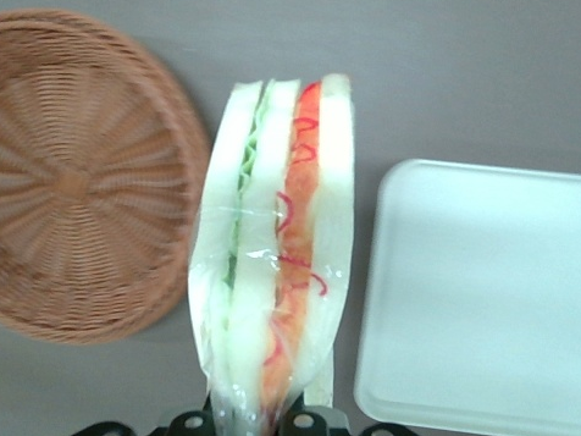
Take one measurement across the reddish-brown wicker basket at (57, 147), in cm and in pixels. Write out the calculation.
Physical size ≈ 28.8 cm
Edge pixels: (21, 331), (77, 15)
Apparent size = √((77 − 21)² + (331 − 15)²) = 321 px
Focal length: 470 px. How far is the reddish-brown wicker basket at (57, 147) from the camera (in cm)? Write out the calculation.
Distance from the camera = focal length × physical size / apparent size = 470 × 28.8 / 321 = 42.2 cm
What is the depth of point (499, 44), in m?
0.401
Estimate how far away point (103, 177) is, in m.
0.445
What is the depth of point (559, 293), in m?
0.439
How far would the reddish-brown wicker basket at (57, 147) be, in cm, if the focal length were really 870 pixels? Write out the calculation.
Distance from the camera = focal length × physical size / apparent size = 870 × 28.8 / 321 = 78.1 cm
